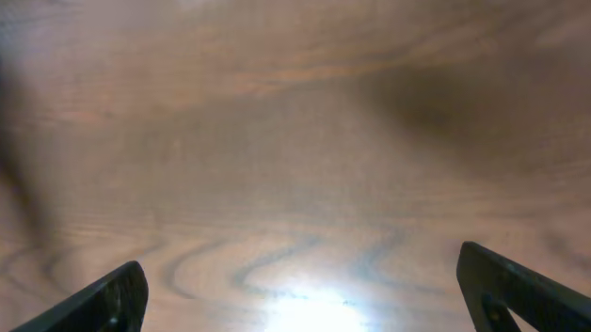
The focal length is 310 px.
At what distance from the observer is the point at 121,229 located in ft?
1.327

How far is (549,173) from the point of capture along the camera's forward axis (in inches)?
11.10

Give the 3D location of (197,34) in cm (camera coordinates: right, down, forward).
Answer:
(-13.8, -18.5, 42.5)

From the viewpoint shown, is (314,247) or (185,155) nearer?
(314,247)

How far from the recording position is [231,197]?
0.367 meters

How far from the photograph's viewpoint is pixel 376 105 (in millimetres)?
338

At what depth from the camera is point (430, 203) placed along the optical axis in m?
0.306

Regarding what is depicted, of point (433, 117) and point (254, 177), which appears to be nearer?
point (433, 117)

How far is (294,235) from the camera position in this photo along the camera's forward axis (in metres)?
0.338

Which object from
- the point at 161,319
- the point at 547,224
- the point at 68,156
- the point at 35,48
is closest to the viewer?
the point at 547,224

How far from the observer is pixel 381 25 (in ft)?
1.156

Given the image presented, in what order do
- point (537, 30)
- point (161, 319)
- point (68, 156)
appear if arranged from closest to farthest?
point (537, 30)
point (161, 319)
point (68, 156)

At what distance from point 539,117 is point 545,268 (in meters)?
0.140

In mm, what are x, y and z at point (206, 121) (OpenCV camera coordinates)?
(-116, -58, 395)

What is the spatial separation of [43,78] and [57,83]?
3.7cm

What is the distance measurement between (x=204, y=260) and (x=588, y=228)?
38.1 cm

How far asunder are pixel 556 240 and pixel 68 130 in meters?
0.627

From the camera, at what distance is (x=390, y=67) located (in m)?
0.341

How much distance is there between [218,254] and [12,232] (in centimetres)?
35.8

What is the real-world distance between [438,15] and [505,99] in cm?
11.7

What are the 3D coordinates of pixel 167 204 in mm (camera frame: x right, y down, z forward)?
(-166, 50, 391)

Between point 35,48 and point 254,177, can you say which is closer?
point 254,177

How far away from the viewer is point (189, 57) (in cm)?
42.1
